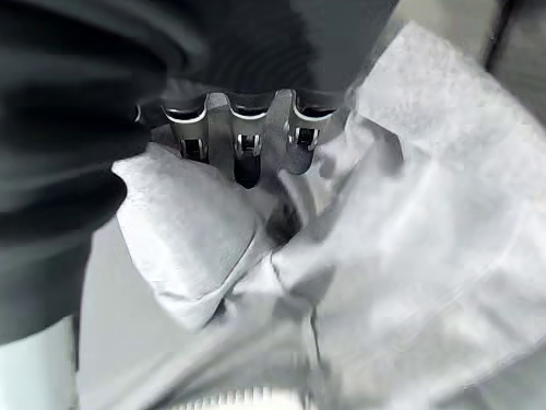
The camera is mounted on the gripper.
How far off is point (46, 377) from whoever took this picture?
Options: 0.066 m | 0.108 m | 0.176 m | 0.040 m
0.066 m
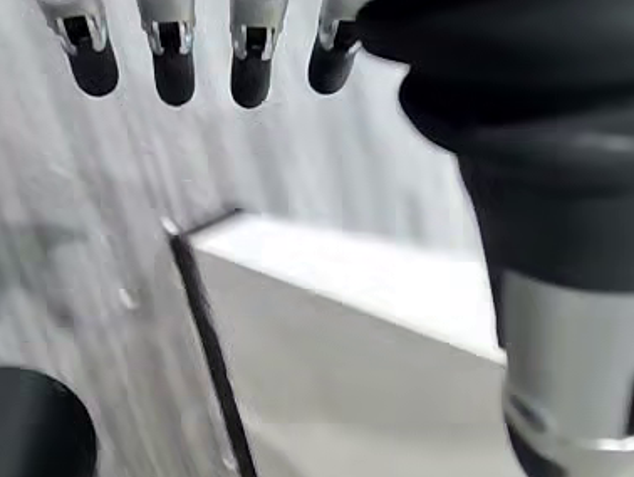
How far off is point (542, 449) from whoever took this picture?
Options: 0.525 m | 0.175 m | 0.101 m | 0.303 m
0.101 m
